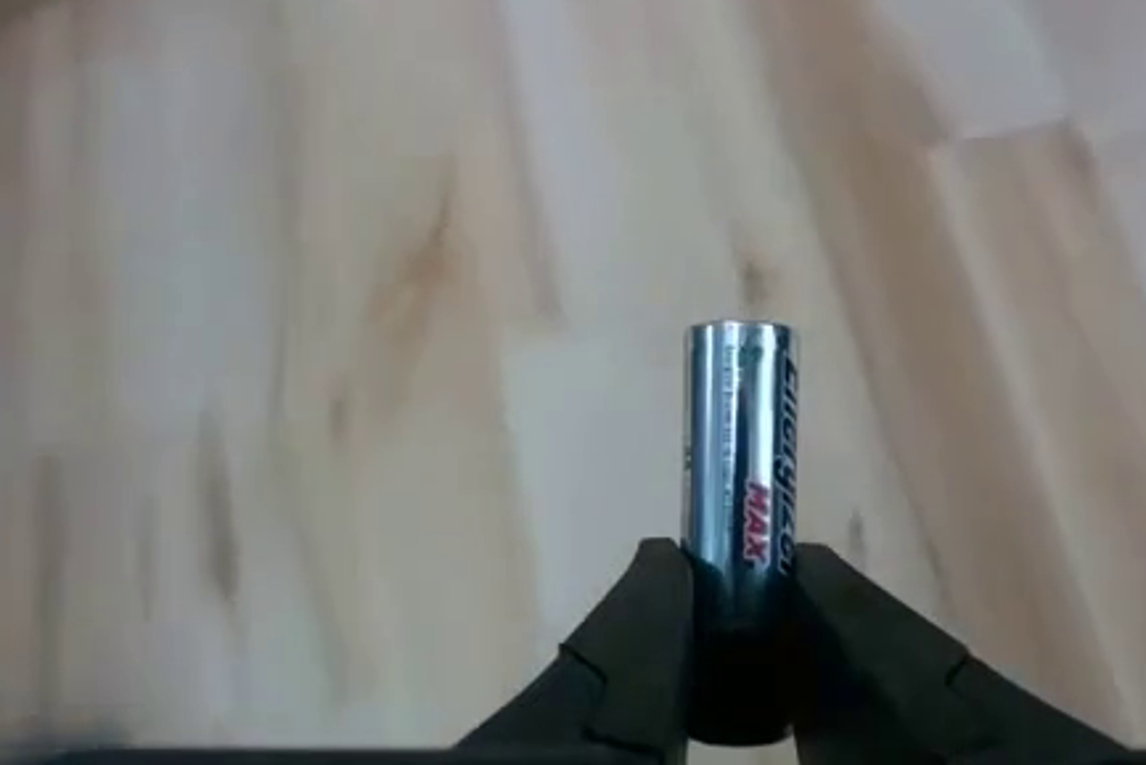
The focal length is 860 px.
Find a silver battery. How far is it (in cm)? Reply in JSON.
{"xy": [739, 377], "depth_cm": 9.4}
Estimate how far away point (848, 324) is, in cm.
23.0
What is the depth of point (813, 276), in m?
0.235
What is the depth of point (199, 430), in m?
0.231
